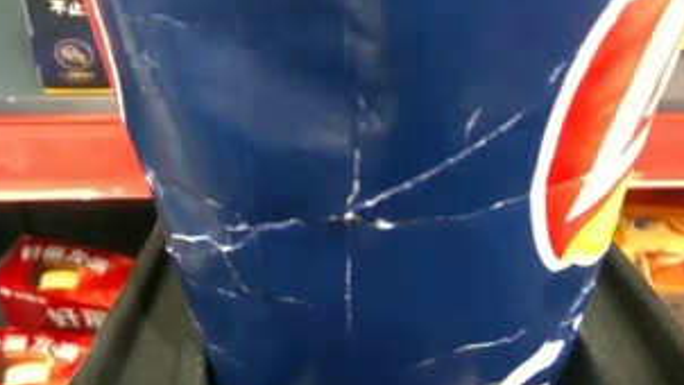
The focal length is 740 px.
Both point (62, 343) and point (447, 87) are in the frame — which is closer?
point (447, 87)

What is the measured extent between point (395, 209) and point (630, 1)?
0.024 m

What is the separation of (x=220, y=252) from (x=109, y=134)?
27.6 centimetres

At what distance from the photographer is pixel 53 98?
31.5cm

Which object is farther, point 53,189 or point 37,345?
point 37,345

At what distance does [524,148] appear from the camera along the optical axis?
6.0 centimetres

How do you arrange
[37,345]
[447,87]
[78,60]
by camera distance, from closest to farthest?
1. [447,87]
2. [78,60]
3. [37,345]

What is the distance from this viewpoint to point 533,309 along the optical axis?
7.5 cm

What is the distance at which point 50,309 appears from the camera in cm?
61.5

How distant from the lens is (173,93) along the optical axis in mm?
59

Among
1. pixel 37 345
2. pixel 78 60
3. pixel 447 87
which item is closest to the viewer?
pixel 447 87

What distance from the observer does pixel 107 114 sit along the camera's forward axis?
1.069 feet

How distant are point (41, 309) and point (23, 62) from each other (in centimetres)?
35.0

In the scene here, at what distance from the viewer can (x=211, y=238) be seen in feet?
0.227

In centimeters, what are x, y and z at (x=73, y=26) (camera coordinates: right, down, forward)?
(-11.2, -6.9, 30.8)

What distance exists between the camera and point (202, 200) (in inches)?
2.61

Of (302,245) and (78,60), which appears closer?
(302,245)

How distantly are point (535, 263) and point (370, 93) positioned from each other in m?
0.026

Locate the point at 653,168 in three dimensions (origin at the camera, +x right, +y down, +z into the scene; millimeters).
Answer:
(167, -13, 404)

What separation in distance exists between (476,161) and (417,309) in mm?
18

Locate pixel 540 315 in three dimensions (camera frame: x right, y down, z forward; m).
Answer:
(0.020, 0.013, 0.077)

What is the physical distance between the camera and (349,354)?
7.5 cm

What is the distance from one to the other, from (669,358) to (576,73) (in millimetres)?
48
